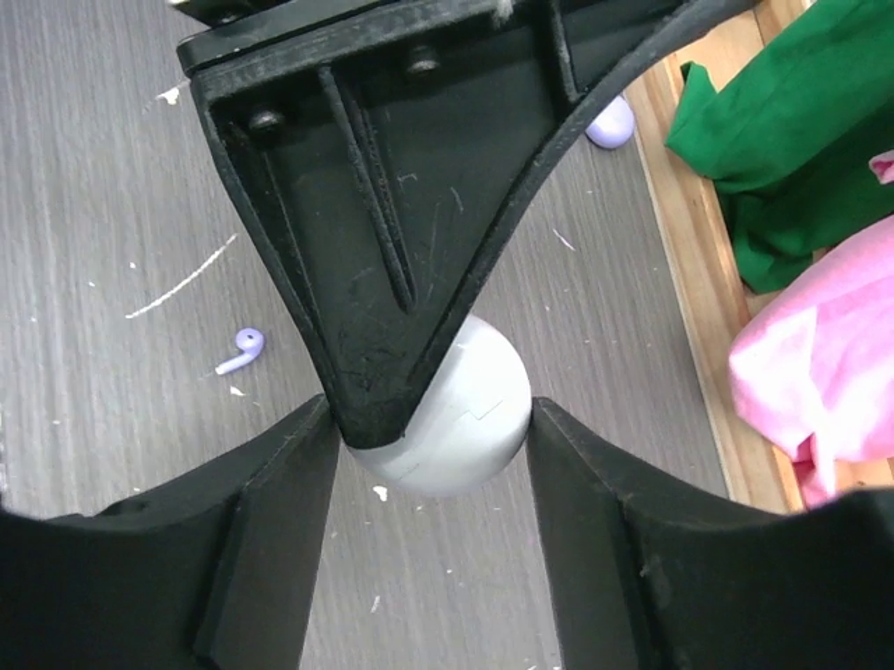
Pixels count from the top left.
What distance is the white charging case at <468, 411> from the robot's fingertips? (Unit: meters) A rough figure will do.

0.02 meters.

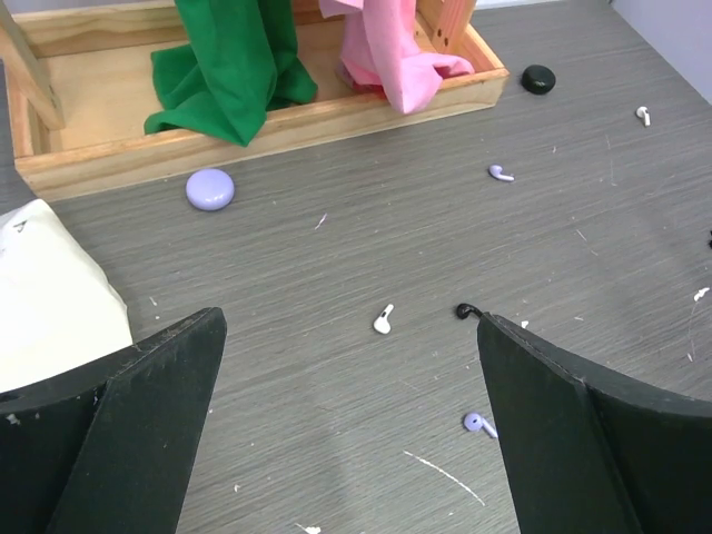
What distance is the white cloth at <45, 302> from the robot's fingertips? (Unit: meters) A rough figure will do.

0.31 meters.

